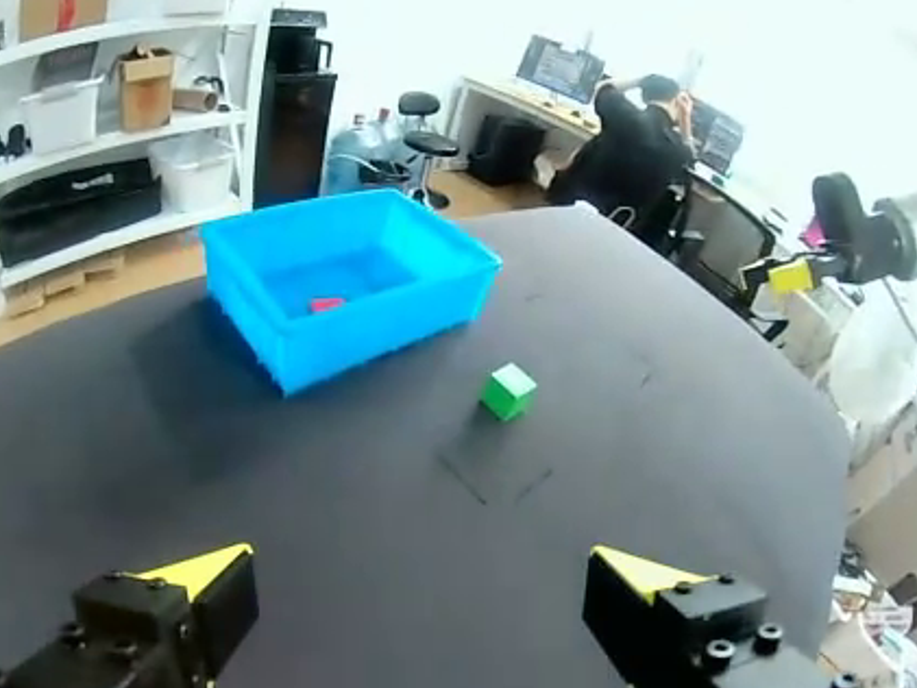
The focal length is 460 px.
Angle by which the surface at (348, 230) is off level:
86 deg
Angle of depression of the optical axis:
37 deg
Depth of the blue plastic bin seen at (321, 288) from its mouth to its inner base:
0.07 m
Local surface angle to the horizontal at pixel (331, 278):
3 deg
